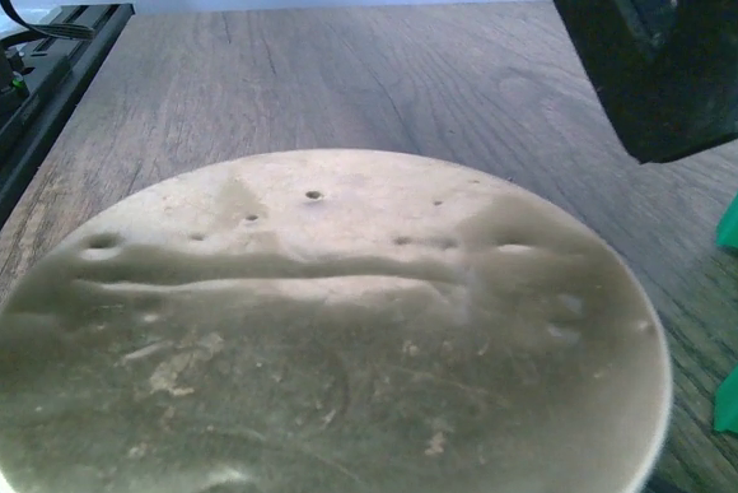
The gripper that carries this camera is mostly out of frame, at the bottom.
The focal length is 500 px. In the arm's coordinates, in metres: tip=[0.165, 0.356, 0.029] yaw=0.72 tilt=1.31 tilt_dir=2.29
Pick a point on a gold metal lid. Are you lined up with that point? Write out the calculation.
Gold metal lid: at (307, 381)
Going straight down, the gripper lands at: (348, 485)
Error right in the image ~ -0.006 m
Error up in the image ~ -0.016 m (measured in the arm's xy plane; from this camera angle, the point appears above the landing spot)
Image right, in the arm's axes = (cos(yaw), sin(yaw)) = (cos(0.72), sin(0.72)) = (0.752, 0.659)
Image up, in the arm's axes = (-sin(yaw), cos(yaw)) = (-0.659, 0.752)
Move = error right * image right + error up * image up = -0.006 * (0.752, 0.659) + (-0.016) * (-0.659, 0.752) = (0.006, -0.016) m
Goal = tip + move = (0.165, 0.356) + (0.006, -0.016) = (0.171, 0.340) m
Distance to move = sqrt(0.006**2 + (-0.016)**2) = 0.017 m
Lined up (within 0.02 m)? 0.017 < 0.02, so yes
